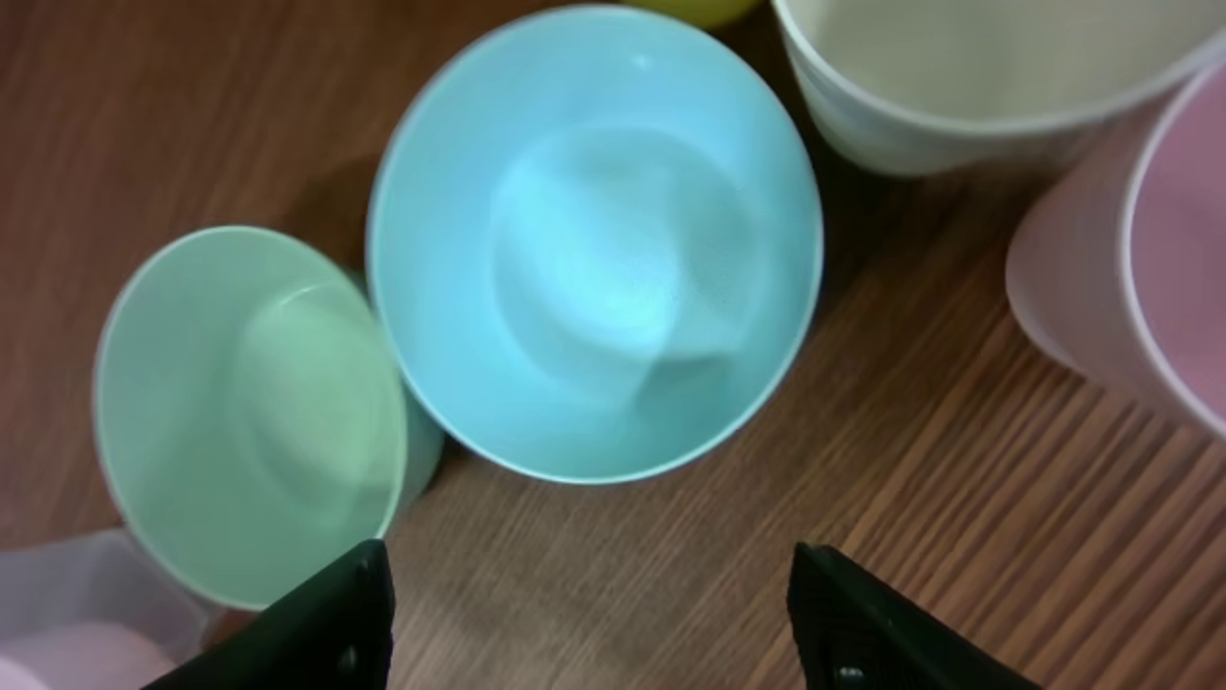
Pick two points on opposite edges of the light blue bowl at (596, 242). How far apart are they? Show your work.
Actual size: about 11.8 cm
Edge pixels: (389, 328), (807, 159)
Size in the image = sqrt((807 - 389)^2 + (328 - 159)^2) = 451 px
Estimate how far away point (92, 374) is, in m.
0.27
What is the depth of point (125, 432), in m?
0.21
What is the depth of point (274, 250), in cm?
19.4
